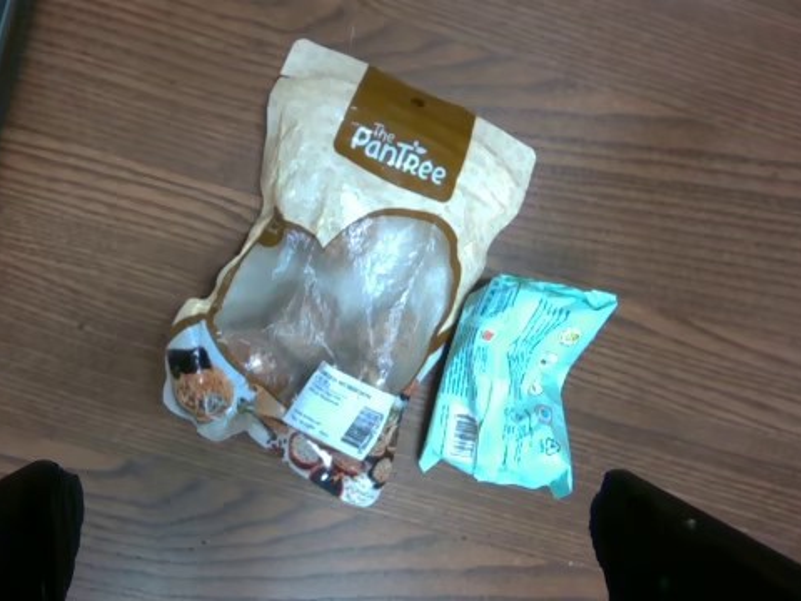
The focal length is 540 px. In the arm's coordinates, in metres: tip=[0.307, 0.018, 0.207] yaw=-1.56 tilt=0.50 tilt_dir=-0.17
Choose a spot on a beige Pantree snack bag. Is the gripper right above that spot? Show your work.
Beige Pantree snack bag: pixel (302, 351)
Where the gripper would land: (296, 381)
Gap right in the image ≈ 0.003 m
Gap up in the image ≈ 0.015 m
Image right, in the arm's axes = (cos(yaw), sin(yaw)) = (cos(-1.56), sin(-1.56)) = (0.011, -1.000)
Image up, in the arm's axes = (-sin(yaw), cos(yaw)) = (1.000, 0.011)
Move = gap right · image right + gap up · image up = 0.003 · (0.011, -1.000) + 0.015 · (1.000, 0.011) = (0.015, -0.003) m
Target = tip + move = (0.307, 0.018) + (0.015, -0.003) = (0.322, 0.015) m
Distance to move = √(0.015² + (-0.003)²) = 0.015 m
Lined up (within 0.02 m)? 0.015 < 0.02, so yes
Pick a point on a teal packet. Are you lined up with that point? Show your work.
Teal packet: pixel (533, 323)
Where the gripper would land: (296, 381)
Gap right in the image ≈ 0.124 m
Gap up in the image ≈ 0.030 m
Image right, in the arm's axes = (cos(yaw), sin(yaw)) = (cos(-1.56), sin(-1.56)) = (0.011, -1.000)
Image up, in the arm's axes = (-sin(yaw), cos(yaw)) = (1.000, 0.011)
Move = gap right · image right + gap up · image up = 0.124 · (0.011, -1.000) + 0.030 · (1.000, 0.011) = (0.031, -0.124) m
Target = tip + move = (0.307, 0.018) + (0.031, -0.124) = (0.338, -0.106) m
Distance to move = √(0.031² + (-0.124)²) = 0.128 m
Lined up (within 0.02 m)? 0.128 ≥ 0.02, so no
